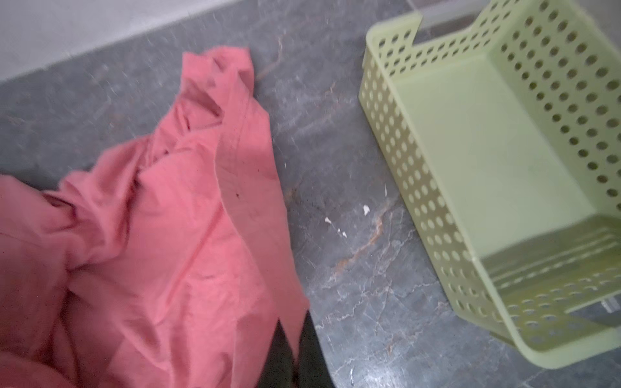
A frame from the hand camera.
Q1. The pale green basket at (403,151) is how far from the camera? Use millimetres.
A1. 218 mm

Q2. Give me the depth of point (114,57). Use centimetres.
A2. 35.6 cm

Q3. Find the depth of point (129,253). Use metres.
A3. 0.256 m

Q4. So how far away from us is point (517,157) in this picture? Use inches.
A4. 10.2 in

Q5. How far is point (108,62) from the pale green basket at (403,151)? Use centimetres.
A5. 46.2 cm

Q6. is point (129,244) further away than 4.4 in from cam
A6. Yes

